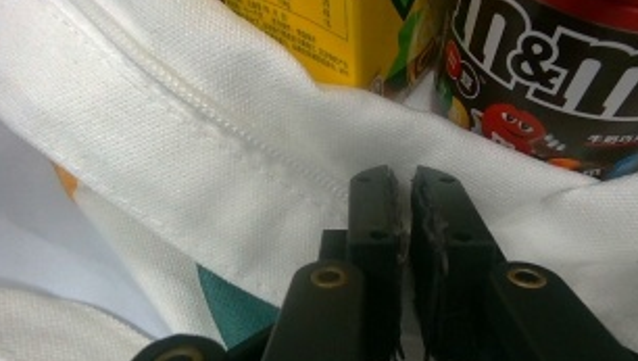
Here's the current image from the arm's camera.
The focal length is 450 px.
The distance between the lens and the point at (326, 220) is 0.095 meters.
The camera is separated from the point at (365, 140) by 0.092 meters.
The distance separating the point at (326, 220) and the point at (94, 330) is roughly 0.052 meters.
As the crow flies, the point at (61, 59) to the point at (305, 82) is 0.054 meters.
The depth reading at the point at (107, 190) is 0.097 meters.
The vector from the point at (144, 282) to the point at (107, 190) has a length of 0.022 meters.
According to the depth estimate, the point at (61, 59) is 0.104 meters from the camera.
